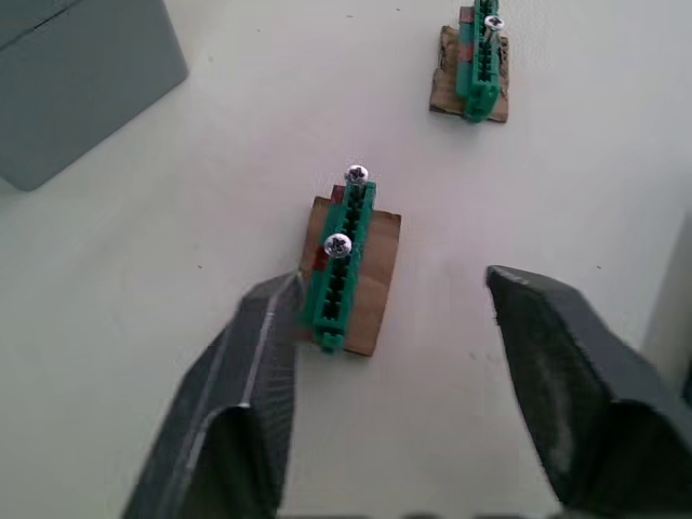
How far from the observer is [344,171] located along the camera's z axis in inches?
5.40

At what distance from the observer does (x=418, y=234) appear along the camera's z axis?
0.128 m

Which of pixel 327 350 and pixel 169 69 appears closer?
pixel 327 350

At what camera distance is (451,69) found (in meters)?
0.155

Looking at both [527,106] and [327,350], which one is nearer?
[327,350]

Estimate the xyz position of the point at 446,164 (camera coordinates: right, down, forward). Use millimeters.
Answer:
(34, -30, 141)

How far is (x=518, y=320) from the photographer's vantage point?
0.267 feet

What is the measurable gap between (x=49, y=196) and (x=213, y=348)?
100 millimetres

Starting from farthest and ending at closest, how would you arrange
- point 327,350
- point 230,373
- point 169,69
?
point 169,69
point 327,350
point 230,373

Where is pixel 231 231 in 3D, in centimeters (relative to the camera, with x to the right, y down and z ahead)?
(-3.4, -0.7, 12.7)

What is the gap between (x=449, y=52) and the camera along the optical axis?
15.9 centimetres

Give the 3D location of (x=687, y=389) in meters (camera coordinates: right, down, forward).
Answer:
(0.092, 0.036, 0.112)

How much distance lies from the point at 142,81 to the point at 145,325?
0.082 m

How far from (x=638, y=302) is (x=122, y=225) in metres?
0.155

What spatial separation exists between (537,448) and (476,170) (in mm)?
91

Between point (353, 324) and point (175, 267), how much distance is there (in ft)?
0.176

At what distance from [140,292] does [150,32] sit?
8.1 cm

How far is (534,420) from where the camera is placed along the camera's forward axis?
0.075 metres

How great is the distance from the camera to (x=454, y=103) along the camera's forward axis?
0.150m

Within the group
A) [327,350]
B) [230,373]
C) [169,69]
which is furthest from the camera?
[169,69]

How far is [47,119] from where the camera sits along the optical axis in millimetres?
124

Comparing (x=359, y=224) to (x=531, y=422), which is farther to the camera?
(x=359, y=224)

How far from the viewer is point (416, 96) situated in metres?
0.152
